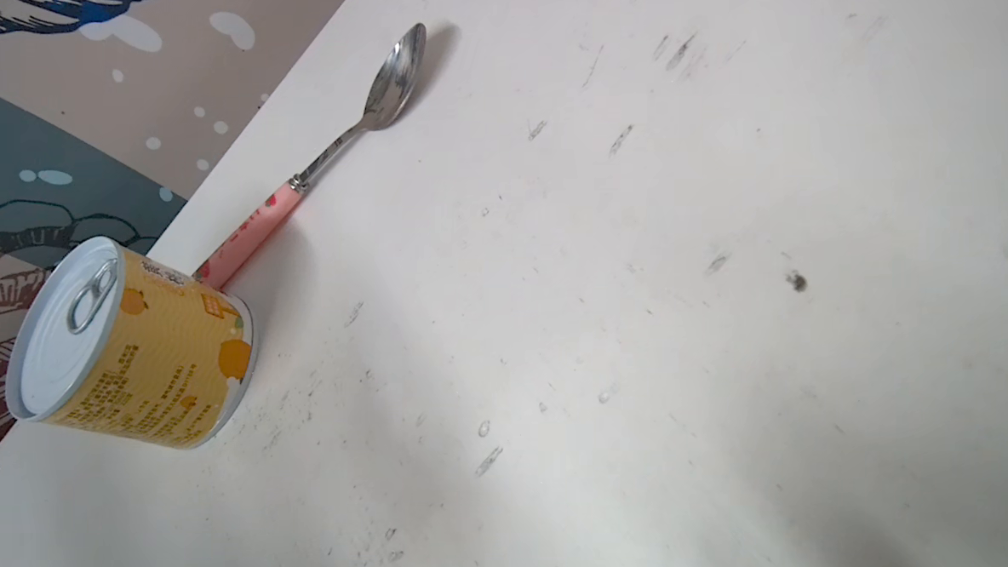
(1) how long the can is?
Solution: Around 9.7 centimeters, longest side.
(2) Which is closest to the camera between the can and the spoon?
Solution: The can, I think.
